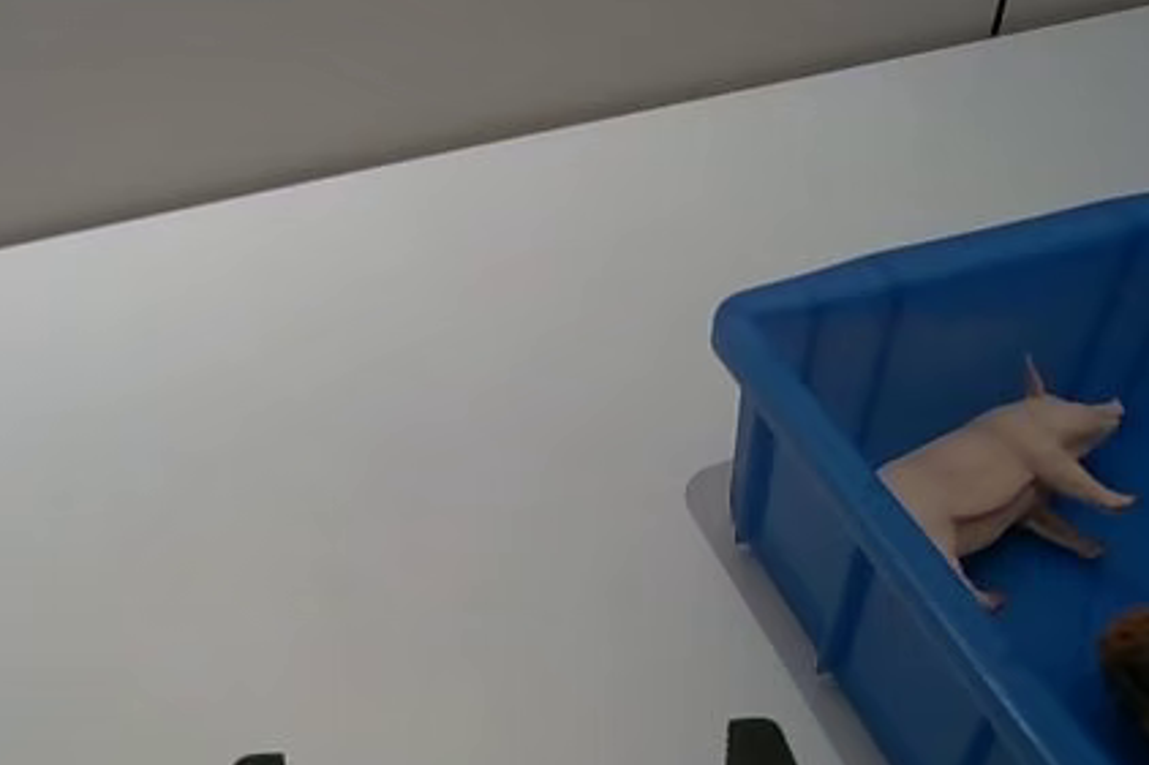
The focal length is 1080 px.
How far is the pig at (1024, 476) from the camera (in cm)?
28.8
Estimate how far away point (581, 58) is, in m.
0.473
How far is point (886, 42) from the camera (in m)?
0.523
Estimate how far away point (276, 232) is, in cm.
42.3
